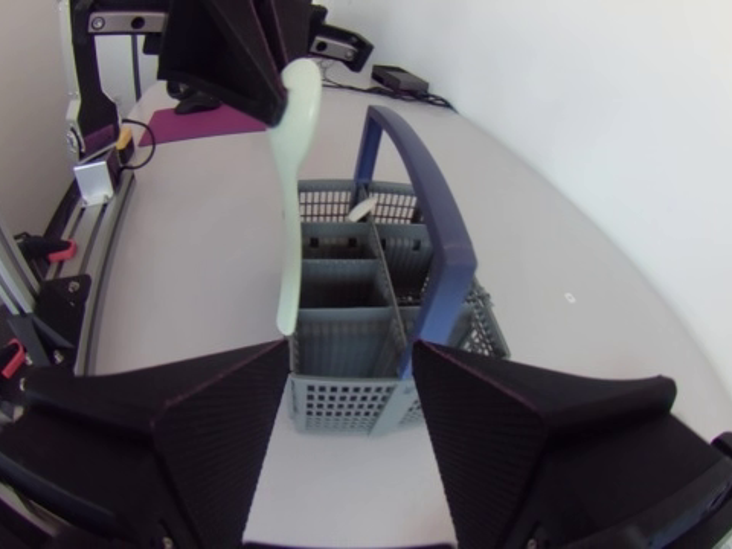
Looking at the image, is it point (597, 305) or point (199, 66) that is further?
point (597, 305)

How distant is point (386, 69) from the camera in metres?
1.130

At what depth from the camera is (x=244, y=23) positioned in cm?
9.5

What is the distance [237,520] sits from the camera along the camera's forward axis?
7.8cm

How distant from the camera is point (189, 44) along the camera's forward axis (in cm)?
11.4

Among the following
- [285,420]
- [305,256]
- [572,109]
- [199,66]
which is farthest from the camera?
[572,109]

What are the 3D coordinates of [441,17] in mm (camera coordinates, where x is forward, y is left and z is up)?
(937, -270, 882)

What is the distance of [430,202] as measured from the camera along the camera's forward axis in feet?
0.543

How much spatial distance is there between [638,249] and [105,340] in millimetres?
893

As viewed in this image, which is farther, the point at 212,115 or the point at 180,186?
the point at 212,115

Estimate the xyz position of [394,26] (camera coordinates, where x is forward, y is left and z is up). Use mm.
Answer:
(1213, -131, 1061)

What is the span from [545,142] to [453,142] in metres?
0.237

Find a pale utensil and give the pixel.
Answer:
(288,183)

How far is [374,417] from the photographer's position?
0.253 meters

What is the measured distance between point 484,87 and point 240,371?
1.050 m

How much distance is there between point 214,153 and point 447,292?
0.607 meters

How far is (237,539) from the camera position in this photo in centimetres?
7.6

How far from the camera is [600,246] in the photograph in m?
0.580
